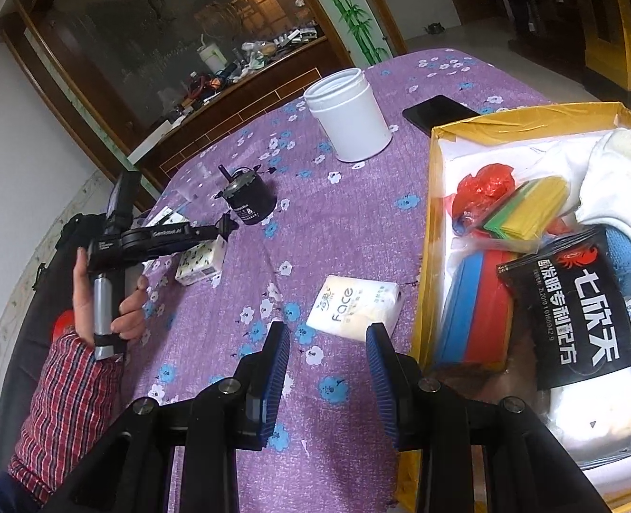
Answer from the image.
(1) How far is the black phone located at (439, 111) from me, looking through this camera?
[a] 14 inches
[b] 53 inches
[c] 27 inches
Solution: [a]
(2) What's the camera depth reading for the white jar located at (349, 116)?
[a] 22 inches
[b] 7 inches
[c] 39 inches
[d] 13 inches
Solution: [d]
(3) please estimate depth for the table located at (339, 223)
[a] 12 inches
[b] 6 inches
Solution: [a]
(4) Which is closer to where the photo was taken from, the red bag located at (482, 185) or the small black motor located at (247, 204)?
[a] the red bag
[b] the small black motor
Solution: [a]
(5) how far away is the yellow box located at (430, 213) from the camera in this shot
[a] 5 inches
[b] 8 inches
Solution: [b]
